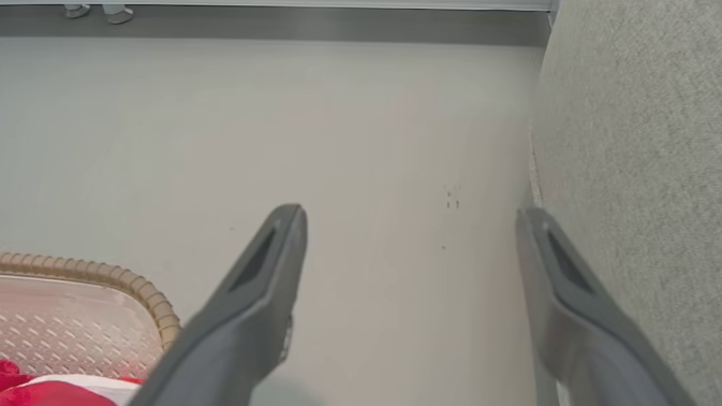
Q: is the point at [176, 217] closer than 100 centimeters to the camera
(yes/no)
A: yes
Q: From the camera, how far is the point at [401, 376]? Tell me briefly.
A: About 40.0 centimeters from the camera.
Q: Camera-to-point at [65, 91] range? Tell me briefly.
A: The camera is 63.6 centimeters from the point at [65, 91].
